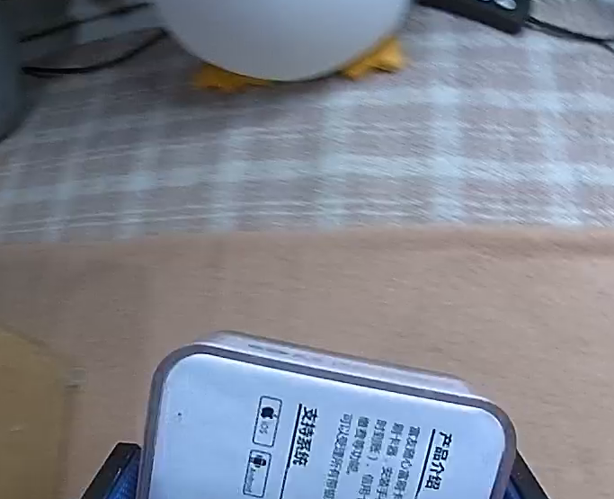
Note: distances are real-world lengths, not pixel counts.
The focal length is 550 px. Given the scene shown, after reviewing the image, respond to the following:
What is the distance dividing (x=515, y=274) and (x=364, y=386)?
13.0 cm

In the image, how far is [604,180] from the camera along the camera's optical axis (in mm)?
210

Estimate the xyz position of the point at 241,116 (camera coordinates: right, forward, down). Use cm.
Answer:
(-3.2, 27.0, -6.6)

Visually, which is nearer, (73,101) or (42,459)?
(42,459)

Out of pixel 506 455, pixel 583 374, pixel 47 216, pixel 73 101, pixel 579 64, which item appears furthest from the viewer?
pixel 73 101

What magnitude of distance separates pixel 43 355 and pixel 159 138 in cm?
12.8

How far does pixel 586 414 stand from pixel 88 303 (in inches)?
8.37

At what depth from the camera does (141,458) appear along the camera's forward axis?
0.10 m

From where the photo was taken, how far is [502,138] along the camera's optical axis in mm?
231

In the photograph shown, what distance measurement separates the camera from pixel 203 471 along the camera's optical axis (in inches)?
3.62

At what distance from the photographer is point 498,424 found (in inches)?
3.54

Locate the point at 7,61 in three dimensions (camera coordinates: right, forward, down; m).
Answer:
(-0.183, 0.294, -0.120)

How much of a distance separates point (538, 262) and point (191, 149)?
0.554ft

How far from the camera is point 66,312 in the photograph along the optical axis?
240 millimetres

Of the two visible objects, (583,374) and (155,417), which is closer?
(155,417)

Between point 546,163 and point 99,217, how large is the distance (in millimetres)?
210

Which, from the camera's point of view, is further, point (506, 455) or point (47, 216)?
point (47, 216)

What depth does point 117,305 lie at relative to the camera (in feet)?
0.77

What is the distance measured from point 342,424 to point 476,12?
243 mm

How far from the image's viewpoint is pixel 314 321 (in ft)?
0.69

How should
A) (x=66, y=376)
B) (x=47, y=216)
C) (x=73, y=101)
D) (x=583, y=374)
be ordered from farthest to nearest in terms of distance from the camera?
(x=73, y=101) → (x=47, y=216) → (x=66, y=376) → (x=583, y=374)

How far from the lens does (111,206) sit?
0.26 meters

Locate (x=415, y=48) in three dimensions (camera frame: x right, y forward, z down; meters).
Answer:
(0.054, 0.266, -0.103)
